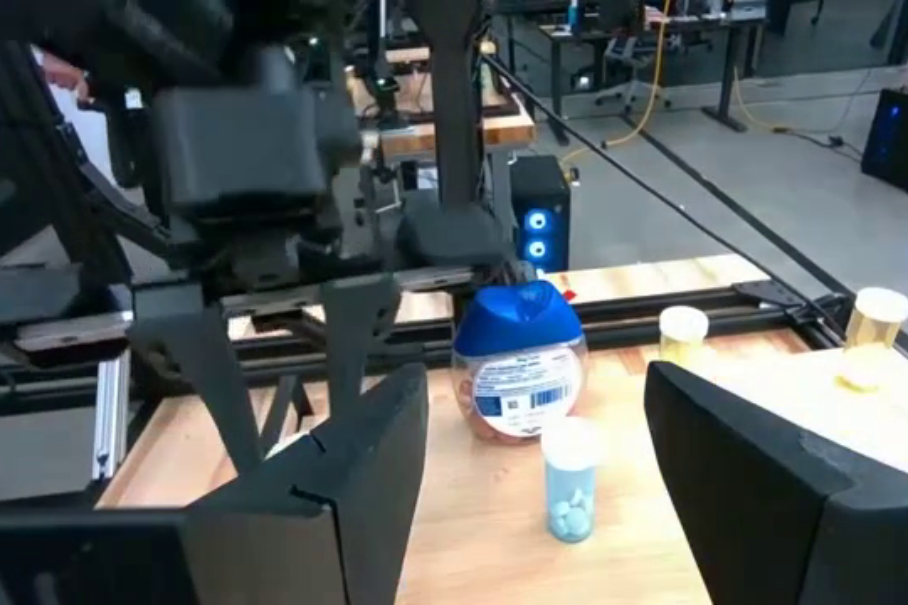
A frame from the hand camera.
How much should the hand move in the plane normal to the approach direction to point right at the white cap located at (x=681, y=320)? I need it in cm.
right: 9.4 centimeters / down: 6.6 centimeters
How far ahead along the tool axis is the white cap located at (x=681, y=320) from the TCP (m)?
0.191 meters
